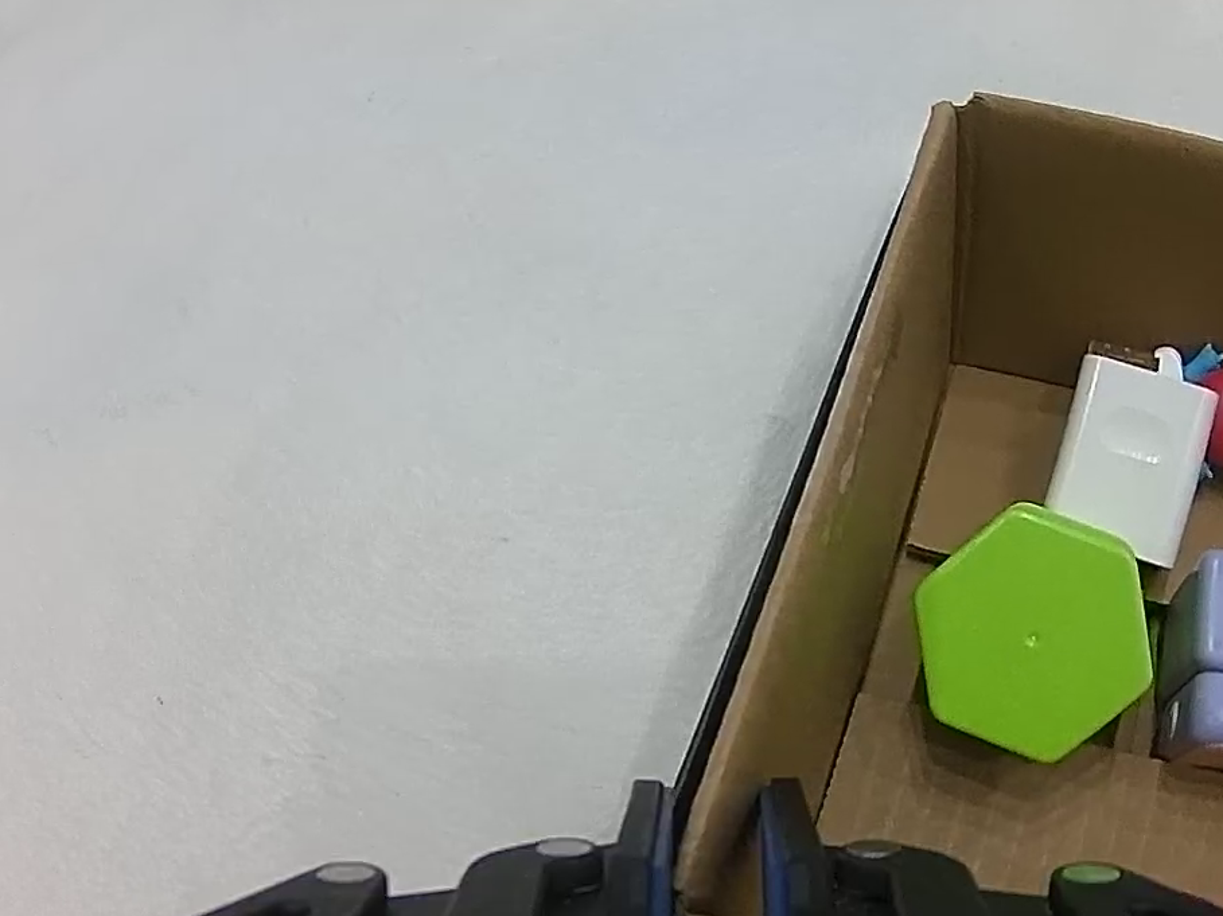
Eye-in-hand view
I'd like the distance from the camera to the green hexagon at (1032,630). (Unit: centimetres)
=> Maybe 18.4 centimetres.
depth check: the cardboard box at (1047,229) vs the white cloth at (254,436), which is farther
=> The white cloth is more distant.
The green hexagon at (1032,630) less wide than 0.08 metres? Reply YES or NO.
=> YES
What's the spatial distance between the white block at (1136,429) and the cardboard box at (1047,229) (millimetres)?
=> Around 54 millimetres.
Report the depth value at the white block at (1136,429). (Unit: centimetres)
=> The depth is 22.2 centimetres.
